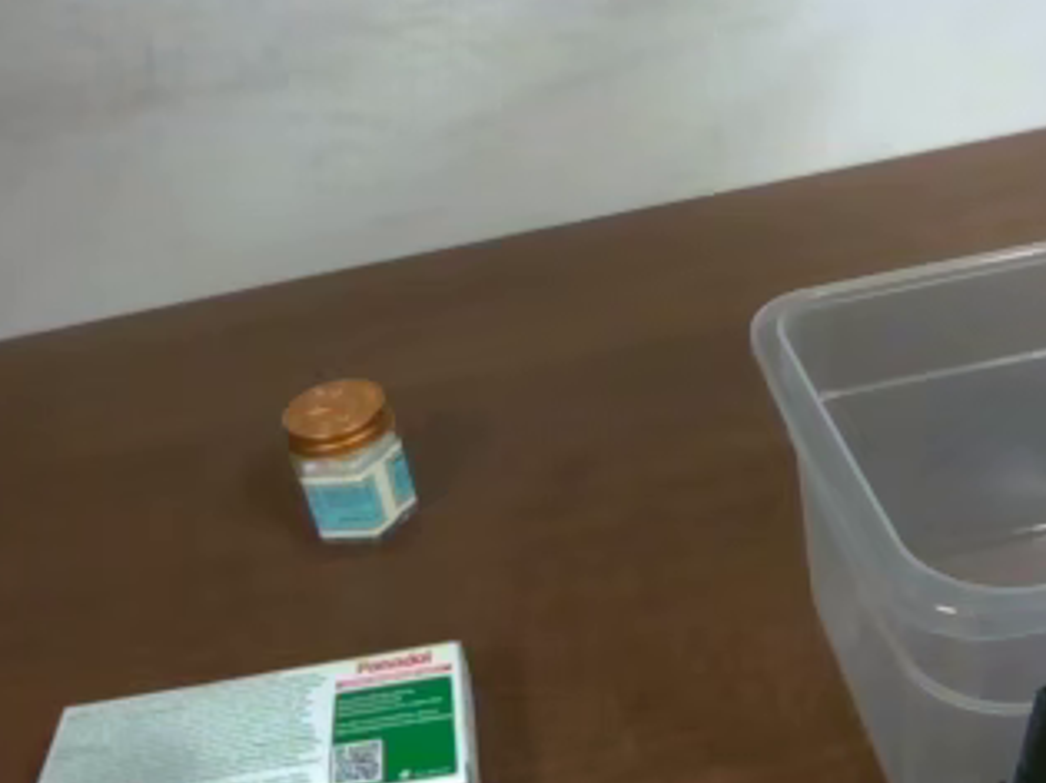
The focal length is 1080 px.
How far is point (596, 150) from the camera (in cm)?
61.6
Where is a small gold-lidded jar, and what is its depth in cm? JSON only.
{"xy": [343, 429], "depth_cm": 38.9}
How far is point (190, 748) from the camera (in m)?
0.299
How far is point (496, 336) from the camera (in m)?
0.531
